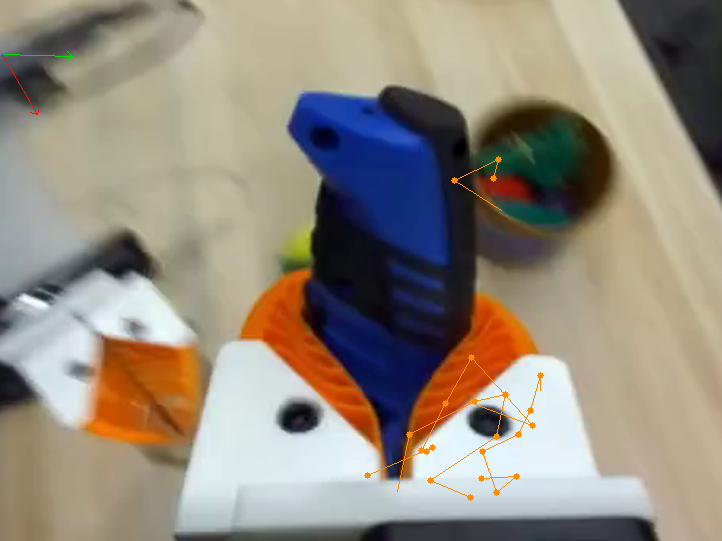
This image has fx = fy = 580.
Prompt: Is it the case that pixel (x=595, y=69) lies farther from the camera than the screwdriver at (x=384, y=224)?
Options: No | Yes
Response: Yes

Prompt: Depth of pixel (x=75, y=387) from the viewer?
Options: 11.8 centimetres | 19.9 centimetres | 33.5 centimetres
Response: 33.5 centimetres

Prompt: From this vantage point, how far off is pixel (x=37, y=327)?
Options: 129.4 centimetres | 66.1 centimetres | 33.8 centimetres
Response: 33.8 centimetres

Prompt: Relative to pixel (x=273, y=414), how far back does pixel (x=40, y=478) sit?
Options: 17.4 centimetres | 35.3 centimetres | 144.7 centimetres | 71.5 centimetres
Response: 35.3 centimetres

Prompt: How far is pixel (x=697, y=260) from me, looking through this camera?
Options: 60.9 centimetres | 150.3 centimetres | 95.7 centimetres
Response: 60.9 centimetres

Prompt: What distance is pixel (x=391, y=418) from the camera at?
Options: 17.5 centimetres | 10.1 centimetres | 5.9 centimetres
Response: 17.5 centimetres

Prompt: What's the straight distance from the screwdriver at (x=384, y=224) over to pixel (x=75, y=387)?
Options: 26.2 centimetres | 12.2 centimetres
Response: 26.2 centimetres

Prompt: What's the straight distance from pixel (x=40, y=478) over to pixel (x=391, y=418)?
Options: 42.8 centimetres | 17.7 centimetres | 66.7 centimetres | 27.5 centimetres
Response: 42.8 centimetres

